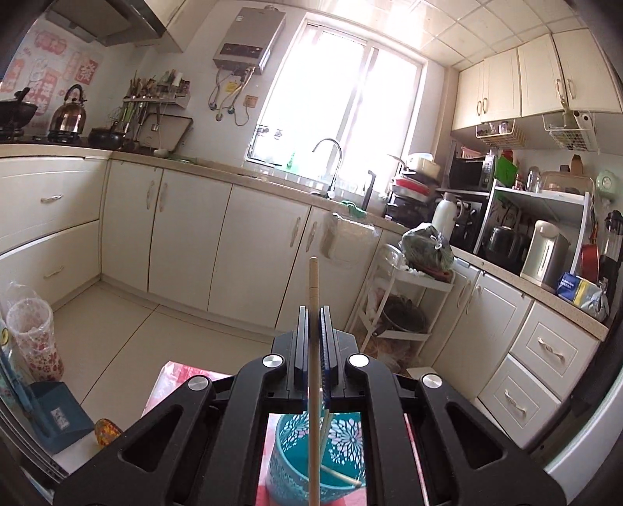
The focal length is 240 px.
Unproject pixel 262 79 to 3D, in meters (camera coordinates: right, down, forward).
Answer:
(-0.326, -1.192, 1.310)

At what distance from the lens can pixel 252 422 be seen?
5.2 cm

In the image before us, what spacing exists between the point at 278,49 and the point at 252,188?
120.5 cm

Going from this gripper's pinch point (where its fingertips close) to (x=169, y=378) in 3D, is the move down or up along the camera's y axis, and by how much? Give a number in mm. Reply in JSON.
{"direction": "down", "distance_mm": 188}

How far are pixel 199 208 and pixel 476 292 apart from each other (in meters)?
1.295

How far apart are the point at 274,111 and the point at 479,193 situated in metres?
1.438

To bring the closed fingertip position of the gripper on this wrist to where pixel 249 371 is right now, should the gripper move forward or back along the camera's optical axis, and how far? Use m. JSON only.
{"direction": "back", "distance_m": 0.058}

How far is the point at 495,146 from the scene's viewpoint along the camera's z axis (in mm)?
1145

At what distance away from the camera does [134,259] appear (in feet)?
3.367

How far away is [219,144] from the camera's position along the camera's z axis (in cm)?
140.3

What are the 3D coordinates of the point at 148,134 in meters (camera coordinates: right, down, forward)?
(-1.072, -0.784, 1.180)

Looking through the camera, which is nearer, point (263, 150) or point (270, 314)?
point (270, 314)

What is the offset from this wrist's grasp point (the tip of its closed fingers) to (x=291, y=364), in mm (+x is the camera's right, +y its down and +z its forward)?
(-7, 7, -49)

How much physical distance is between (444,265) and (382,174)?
978 millimetres

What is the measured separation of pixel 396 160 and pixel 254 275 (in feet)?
4.344

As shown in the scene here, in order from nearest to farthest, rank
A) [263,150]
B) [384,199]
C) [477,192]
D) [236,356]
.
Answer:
[236,356]
[477,192]
[263,150]
[384,199]

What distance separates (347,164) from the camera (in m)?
1.625

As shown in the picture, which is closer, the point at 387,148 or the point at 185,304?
the point at 185,304

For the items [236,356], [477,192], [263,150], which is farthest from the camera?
[263,150]

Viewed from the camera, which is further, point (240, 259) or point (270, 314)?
point (270, 314)

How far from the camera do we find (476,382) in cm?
68.5

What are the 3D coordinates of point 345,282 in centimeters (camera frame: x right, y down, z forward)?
(17.5, 14.5, 117.2)

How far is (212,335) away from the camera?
1089 millimetres

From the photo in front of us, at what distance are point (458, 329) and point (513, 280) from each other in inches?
13.55

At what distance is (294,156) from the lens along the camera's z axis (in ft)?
5.096

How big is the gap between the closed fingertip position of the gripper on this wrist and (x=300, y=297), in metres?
1.063

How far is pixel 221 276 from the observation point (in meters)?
1.107
